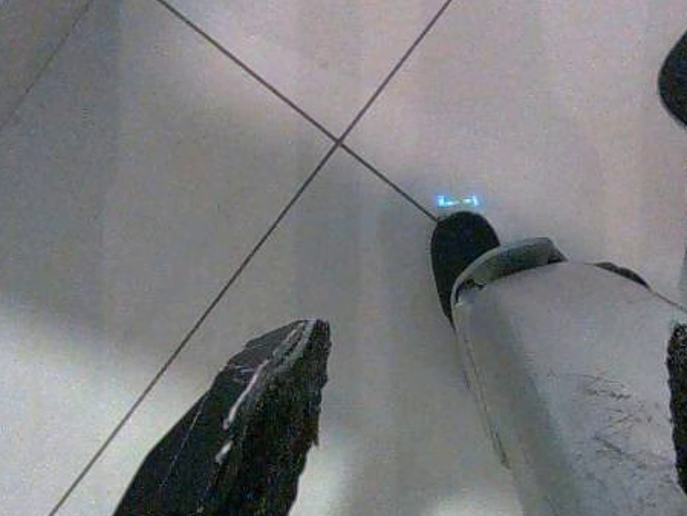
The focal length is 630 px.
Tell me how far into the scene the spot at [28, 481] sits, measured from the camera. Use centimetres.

Approx. 67.2 centimetres.

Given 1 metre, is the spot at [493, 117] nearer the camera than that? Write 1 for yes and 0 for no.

1

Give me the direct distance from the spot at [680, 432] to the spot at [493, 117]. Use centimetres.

Approx. 53.2 centimetres.

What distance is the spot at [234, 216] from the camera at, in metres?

Approx. 0.626 metres.

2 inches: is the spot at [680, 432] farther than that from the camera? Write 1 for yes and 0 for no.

1

